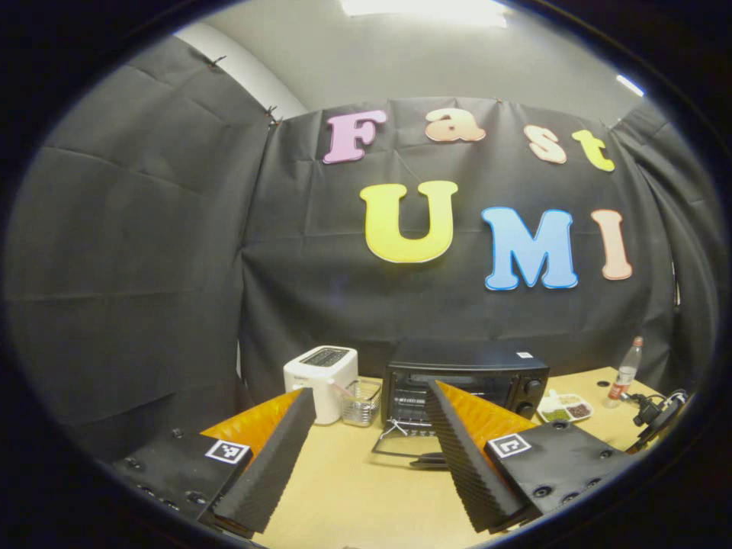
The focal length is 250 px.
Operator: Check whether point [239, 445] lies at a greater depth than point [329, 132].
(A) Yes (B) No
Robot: B
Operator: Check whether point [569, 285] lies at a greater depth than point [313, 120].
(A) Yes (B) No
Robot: B
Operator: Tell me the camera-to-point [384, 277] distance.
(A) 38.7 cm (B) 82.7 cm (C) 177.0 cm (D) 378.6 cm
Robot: B
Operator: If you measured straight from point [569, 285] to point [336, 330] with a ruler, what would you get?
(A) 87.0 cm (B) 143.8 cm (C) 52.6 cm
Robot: A
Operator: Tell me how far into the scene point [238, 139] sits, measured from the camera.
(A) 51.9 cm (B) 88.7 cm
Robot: B
